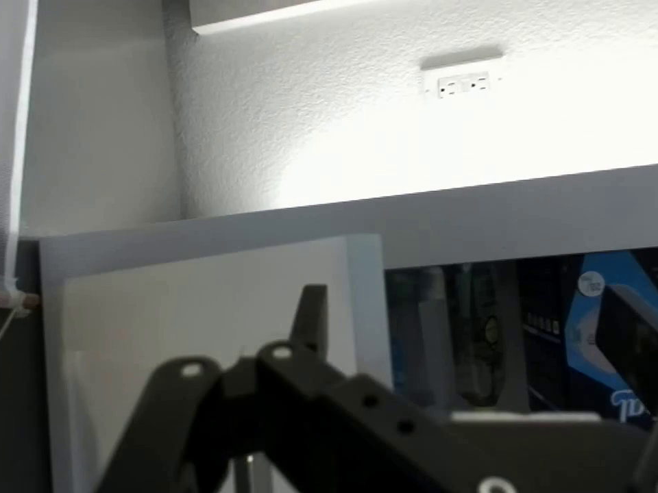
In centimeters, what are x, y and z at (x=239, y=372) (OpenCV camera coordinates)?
(-2.0, 2.9, 11.7)

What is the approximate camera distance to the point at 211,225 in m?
0.441

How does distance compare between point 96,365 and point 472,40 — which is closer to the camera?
point 96,365

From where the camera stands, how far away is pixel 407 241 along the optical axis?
0.379 m

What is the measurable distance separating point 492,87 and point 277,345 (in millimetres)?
636

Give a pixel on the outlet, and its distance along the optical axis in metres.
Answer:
(464, 83), 0.671 metres

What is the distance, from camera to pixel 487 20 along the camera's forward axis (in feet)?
2.169

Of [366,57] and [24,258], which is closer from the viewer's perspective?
[24,258]

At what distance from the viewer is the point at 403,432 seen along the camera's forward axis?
0.083m

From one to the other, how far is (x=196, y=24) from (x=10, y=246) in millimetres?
453

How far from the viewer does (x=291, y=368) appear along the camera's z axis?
4.36 inches

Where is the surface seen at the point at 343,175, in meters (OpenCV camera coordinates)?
(0.021, -0.102, 0.725)

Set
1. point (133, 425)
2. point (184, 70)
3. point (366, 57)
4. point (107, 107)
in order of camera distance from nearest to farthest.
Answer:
point (133, 425)
point (107, 107)
point (366, 57)
point (184, 70)

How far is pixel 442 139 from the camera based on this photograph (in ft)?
2.240

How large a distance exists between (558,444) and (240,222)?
0.368 meters

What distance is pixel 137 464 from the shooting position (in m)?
0.085

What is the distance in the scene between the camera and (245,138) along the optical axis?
0.766 metres

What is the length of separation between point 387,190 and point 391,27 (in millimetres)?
228
